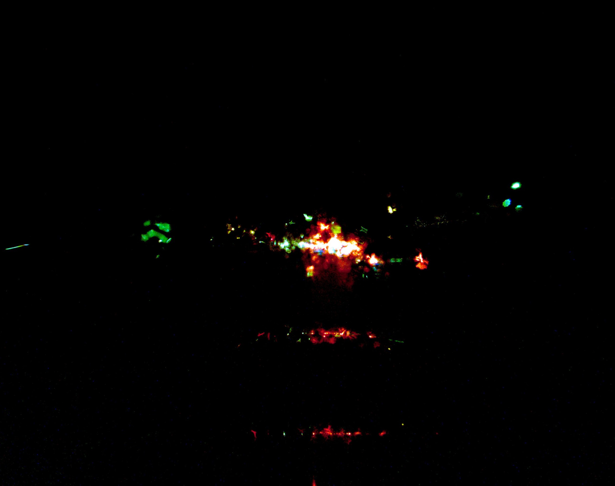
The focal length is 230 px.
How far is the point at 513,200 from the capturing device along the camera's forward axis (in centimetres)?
1341

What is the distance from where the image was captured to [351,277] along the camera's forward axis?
9.91 meters

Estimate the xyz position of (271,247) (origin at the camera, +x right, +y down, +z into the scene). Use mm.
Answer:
(-7622, 1117, 42969)

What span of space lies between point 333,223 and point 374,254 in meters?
66.9

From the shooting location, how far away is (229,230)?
66.4 m

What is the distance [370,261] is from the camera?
6.90 metres

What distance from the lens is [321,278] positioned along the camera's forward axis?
941 cm

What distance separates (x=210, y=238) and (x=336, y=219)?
37714 mm

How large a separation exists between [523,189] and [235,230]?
225ft

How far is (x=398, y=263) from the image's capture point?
6774 mm

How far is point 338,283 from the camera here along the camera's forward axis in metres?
8.50

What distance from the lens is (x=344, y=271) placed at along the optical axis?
1177 cm

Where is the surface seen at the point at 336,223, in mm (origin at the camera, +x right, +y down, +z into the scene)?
(7754, -5815, 73203)

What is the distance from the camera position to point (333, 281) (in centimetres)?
893

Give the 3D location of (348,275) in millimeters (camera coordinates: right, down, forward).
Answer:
(1672, 1529, 10522)
